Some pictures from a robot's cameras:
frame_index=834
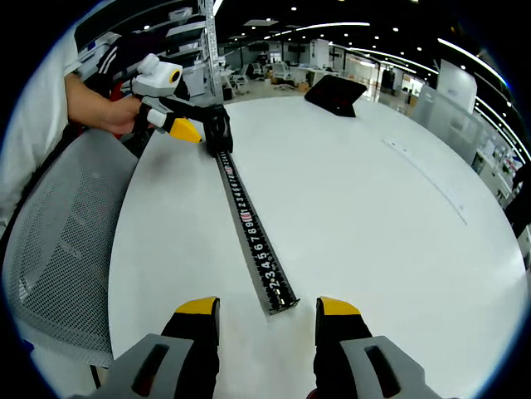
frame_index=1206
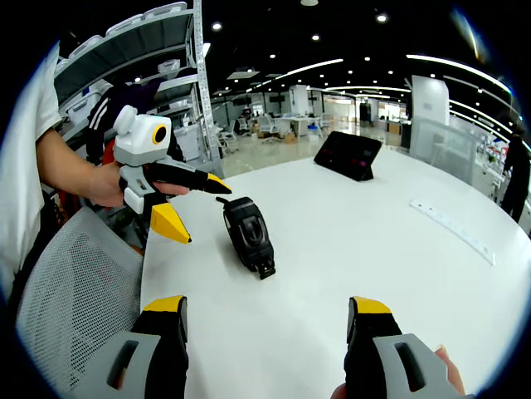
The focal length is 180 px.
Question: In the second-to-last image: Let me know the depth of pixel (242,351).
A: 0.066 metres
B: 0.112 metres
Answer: B

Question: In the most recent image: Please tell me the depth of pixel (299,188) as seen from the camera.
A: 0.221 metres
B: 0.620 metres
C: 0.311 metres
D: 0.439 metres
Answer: D

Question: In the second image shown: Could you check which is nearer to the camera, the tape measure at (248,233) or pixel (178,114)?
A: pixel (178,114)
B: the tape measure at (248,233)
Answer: B

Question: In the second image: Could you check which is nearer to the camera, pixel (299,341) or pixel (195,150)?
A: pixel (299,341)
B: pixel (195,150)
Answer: A

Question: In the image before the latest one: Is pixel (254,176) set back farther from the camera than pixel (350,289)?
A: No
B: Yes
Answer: B

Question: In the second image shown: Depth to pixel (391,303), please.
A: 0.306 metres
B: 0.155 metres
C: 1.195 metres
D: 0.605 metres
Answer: B

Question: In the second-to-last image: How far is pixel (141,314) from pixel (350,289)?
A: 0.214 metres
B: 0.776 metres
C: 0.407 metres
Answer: A

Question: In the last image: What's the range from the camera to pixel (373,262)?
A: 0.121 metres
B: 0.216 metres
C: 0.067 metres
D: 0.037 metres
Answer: B

